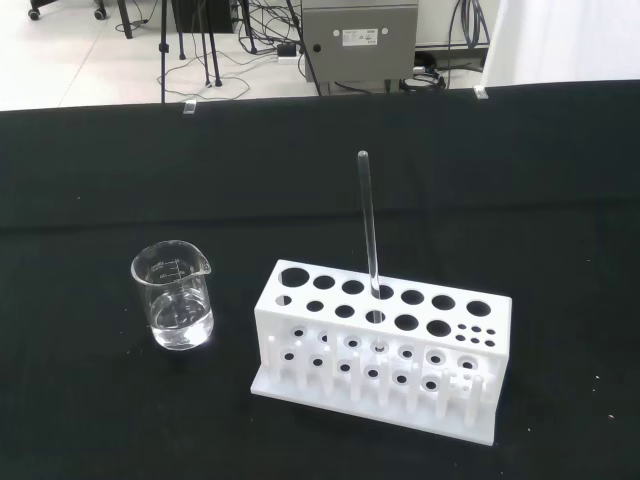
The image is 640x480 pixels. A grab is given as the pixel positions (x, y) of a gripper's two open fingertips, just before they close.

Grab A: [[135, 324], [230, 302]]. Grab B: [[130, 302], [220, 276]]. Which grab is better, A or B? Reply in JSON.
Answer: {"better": "B", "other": "slips"}

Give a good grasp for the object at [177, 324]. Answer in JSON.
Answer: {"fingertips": [[128, 294], [217, 270]]}

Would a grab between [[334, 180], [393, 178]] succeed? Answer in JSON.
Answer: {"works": true}

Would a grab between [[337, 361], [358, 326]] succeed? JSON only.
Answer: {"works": false, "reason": "finger_hits_object"}

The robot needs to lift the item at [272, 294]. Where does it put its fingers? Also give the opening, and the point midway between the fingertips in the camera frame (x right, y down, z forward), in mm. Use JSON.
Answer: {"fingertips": [[351, 168], [389, 196]], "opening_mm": 49, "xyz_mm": [38, -47, 485]}

